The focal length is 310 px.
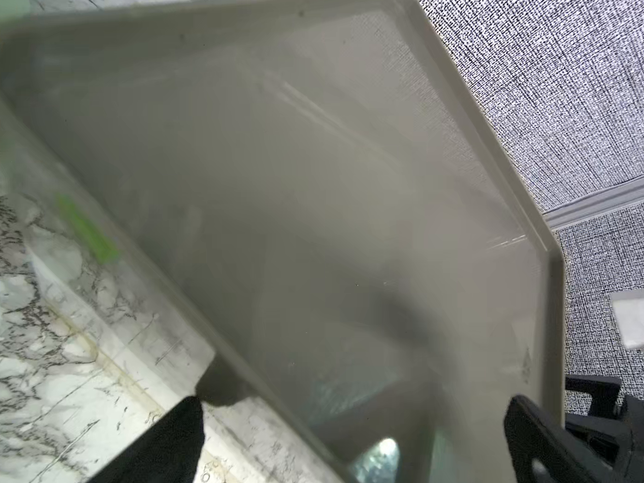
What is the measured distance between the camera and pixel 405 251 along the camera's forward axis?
0.394ft

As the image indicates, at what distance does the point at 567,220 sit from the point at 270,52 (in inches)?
33.53

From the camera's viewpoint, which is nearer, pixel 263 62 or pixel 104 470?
pixel 104 470

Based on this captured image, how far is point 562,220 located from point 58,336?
90.4 centimetres

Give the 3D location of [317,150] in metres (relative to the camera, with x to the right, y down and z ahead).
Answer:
(-0.001, -0.029, 0.105)

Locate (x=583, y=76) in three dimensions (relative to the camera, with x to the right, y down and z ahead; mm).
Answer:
(394, -233, 427)

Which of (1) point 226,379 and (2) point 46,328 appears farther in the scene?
(2) point 46,328

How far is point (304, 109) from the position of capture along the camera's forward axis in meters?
0.106

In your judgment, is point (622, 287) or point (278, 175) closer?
point (278, 175)

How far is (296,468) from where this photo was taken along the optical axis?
0.103m

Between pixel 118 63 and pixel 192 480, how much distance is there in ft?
0.343

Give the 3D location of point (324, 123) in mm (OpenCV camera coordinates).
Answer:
(2, -40, 110)

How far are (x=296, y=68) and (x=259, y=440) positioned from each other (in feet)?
0.393

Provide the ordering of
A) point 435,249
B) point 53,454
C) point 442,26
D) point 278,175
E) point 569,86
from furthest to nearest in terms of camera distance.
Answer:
point 569,86 > point 442,26 > point 53,454 > point 435,249 > point 278,175

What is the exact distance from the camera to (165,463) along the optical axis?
0.080 m

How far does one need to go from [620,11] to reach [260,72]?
1.695ft

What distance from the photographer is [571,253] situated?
67.8 centimetres

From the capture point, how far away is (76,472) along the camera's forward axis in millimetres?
199

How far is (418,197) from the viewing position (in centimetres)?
13.3

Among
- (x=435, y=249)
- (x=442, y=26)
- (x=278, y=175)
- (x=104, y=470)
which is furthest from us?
(x=442, y=26)

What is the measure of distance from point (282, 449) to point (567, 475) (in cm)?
7.5

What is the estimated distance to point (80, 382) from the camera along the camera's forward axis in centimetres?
21.0

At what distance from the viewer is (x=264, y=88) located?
98 millimetres
